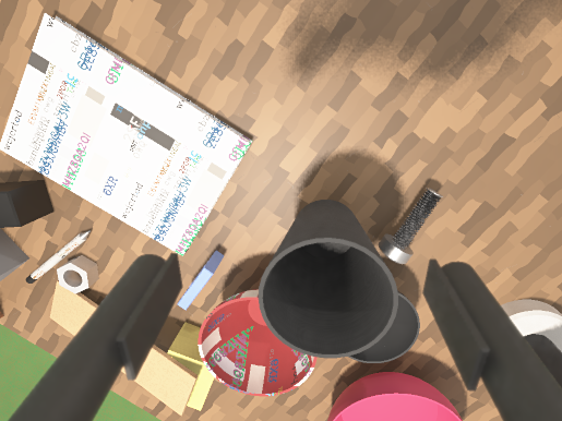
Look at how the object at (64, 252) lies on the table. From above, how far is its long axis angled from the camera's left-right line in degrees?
38°
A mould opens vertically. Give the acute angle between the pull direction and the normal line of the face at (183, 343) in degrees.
90°
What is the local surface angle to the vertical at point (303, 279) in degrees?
7°
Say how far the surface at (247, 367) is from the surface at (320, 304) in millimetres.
125 mm
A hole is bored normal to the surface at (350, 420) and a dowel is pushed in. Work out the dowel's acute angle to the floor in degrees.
89°
